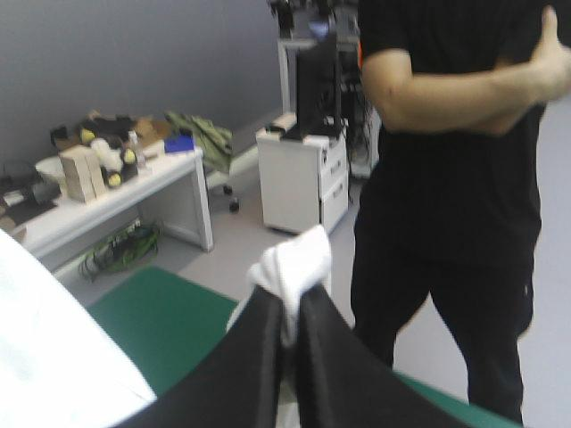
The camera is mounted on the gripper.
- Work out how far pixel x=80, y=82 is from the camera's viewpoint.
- Close to 2.533 m.
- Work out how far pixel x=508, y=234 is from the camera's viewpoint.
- Close to 0.898 m.
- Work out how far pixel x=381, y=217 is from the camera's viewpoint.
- Close to 1.045 m.
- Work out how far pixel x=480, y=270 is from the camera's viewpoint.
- Close to 0.967 m.
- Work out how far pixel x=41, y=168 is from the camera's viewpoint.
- Close to 2.113 m.
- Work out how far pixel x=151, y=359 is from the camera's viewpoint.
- Close to 0.856 m.
